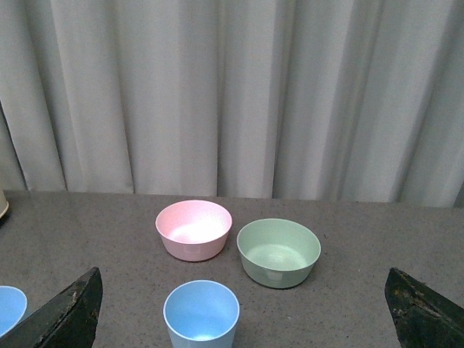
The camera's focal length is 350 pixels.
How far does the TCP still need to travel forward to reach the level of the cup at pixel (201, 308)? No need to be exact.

Roughly 21 centimetres ahead of the tips.

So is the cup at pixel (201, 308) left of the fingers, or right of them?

I'm going with left.

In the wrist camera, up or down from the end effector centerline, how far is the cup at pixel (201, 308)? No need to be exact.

Roughly 24 centimetres down.

